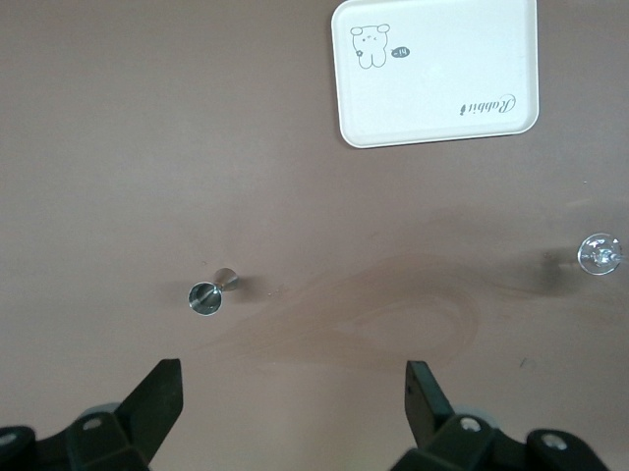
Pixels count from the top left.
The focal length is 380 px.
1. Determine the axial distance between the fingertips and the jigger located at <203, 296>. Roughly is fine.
around 36 cm
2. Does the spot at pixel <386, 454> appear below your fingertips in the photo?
yes
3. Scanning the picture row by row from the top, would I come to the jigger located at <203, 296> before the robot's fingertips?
yes
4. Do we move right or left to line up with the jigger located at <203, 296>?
left
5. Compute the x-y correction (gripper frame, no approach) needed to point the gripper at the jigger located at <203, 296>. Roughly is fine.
left 15 cm and down 5 cm
